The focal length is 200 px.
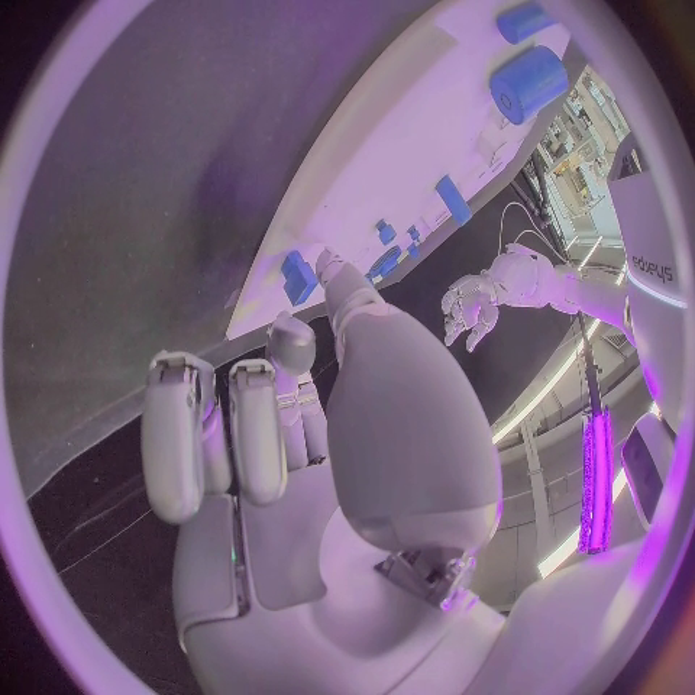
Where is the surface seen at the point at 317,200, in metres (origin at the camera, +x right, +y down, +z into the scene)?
(-0.012, -0.058, 0.086)

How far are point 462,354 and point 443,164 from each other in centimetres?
115.5

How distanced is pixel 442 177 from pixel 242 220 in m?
0.160

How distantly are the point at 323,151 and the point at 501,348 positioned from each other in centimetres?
140.3

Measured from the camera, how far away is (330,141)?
6.8 cm

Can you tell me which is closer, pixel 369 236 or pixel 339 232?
pixel 339 232

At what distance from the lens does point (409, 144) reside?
0.252 feet

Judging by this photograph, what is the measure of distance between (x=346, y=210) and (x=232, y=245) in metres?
0.067

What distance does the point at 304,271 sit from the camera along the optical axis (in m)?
0.124

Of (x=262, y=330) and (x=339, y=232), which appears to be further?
(x=262, y=330)

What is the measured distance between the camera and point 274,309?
0.614 feet

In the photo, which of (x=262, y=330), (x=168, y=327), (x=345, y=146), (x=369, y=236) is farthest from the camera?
(x=262, y=330)

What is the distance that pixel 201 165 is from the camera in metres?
0.047

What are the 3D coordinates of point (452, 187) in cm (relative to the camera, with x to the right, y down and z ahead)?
(9.6, -11.2, 13.2)

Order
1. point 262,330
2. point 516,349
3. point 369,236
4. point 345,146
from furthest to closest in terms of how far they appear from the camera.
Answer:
point 516,349 → point 262,330 → point 369,236 → point 345,146

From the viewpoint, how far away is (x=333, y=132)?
65 millimetres

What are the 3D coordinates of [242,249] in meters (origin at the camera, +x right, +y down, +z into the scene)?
(-0.058, -0.046, 0.100)

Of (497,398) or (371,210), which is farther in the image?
(497,398)

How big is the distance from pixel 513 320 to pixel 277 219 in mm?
1412

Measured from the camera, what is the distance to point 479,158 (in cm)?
14.2

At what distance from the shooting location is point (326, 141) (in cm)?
6.8

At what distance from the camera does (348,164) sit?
2.90 inches

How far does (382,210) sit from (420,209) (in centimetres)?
7.0
